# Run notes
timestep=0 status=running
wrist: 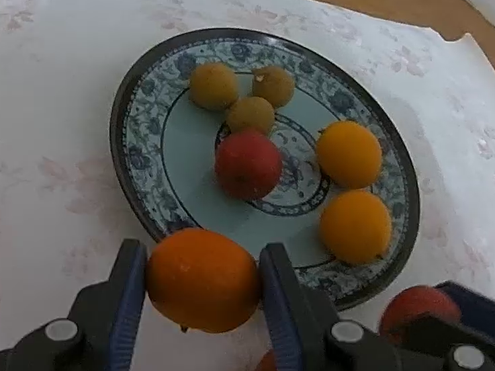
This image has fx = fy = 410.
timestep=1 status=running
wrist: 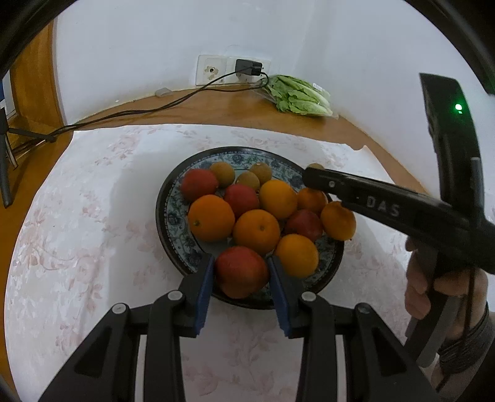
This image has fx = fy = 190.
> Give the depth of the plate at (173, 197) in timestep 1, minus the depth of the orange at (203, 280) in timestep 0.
5.6 centimetres
